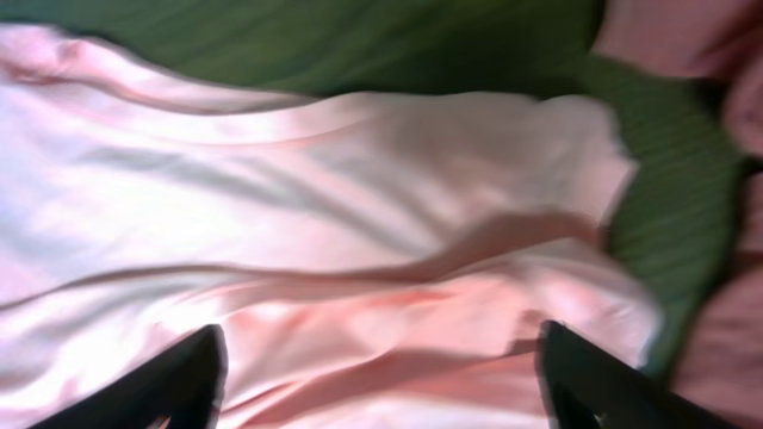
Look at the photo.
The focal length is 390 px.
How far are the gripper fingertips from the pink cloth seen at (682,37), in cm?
My estimate: 19.8 centimeters.
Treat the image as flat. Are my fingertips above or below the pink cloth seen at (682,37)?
The fingertips appear below the pink cloth seen at (682,37) in the image.
